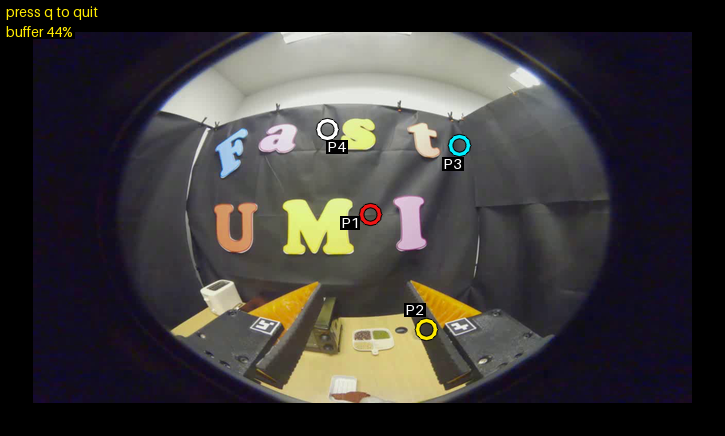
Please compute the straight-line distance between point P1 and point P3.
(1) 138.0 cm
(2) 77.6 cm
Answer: 2
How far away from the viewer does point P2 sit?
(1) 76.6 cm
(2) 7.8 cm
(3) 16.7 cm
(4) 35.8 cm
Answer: 2
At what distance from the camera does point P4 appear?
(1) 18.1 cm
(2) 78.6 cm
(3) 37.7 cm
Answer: 2
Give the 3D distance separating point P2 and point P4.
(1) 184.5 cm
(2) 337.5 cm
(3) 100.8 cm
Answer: 3
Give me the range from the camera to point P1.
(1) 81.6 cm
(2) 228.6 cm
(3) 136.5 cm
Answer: 1
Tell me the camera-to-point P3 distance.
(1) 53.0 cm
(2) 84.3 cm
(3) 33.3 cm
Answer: 2
